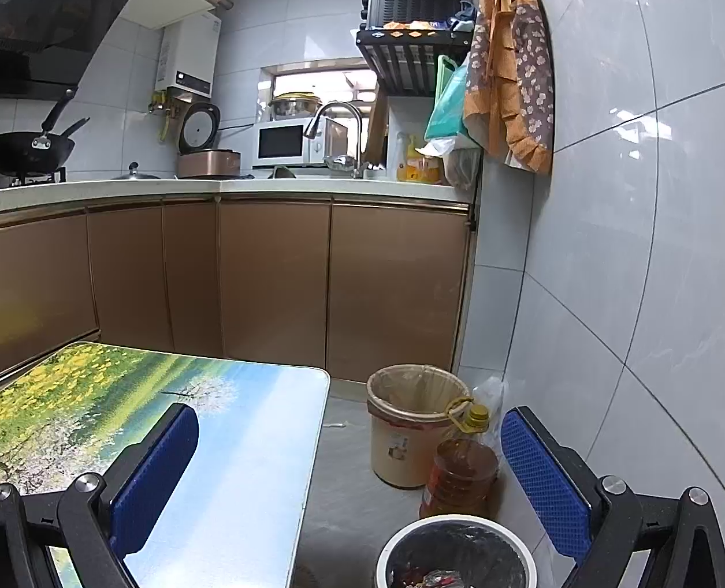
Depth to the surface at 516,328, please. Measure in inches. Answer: 36.2 inches
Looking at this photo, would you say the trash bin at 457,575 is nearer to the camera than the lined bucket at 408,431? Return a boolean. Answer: True
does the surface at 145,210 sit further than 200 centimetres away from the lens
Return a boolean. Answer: False
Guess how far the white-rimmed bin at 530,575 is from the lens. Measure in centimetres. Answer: 36.6 centimetres
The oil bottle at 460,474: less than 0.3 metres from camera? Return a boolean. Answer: False
